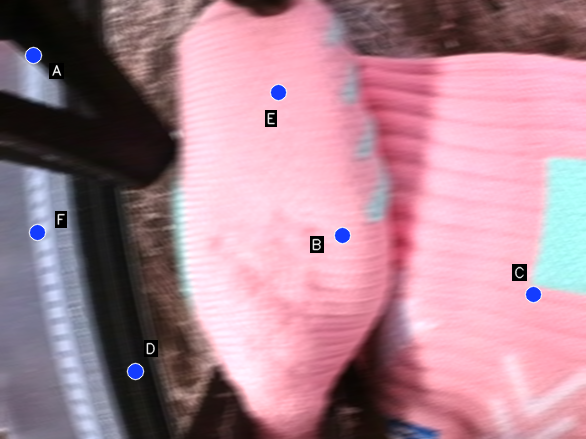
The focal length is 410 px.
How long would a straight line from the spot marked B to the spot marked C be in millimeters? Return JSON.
{"result_mm": 34}
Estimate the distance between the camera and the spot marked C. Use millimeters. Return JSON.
{"result_mm": 59}
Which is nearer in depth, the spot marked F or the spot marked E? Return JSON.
{"result": "spot marked E"}
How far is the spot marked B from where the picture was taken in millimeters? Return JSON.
{"result_mm": 63}
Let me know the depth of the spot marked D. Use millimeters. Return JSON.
{"result_mm": 176}
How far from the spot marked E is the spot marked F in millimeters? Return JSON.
{"result_mm": 244}
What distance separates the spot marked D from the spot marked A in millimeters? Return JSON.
{"result_mm": 150}
